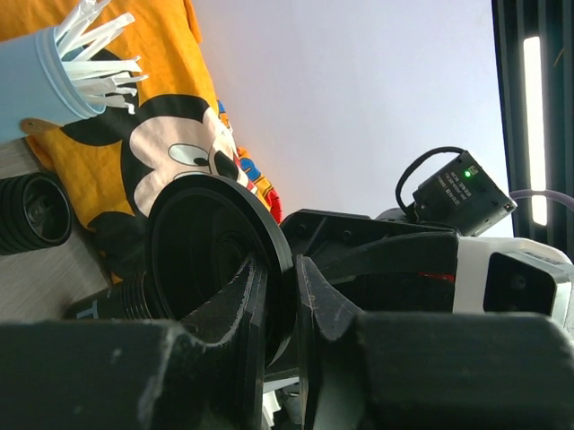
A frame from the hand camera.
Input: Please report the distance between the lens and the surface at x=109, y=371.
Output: 3 centimetres
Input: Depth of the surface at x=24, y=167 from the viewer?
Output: 52 centimetres
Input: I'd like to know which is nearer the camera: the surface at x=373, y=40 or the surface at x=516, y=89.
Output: the surface at x=373, y=40
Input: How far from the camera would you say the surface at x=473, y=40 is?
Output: 75 centimetres
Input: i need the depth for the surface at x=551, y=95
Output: 177 centimetres
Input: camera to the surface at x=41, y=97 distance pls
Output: 40 centimetres
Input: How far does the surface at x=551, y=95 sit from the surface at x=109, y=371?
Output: 229 centimetres
